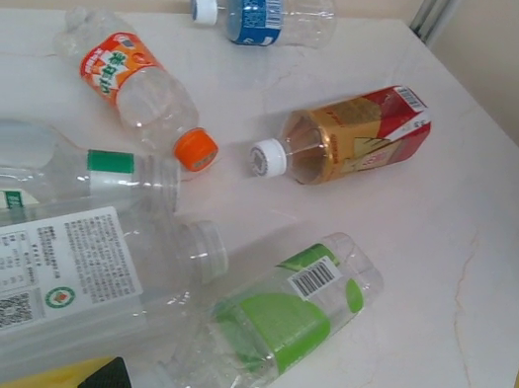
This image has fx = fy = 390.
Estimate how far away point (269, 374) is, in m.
0.212
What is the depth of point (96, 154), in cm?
24.7
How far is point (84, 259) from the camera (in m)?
0.207
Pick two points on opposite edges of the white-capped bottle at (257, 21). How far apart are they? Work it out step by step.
True size ≈ 16.0 cm
Edges: (195, 21), (335, 21)
Apparent size = 335 - 195 = 140 px
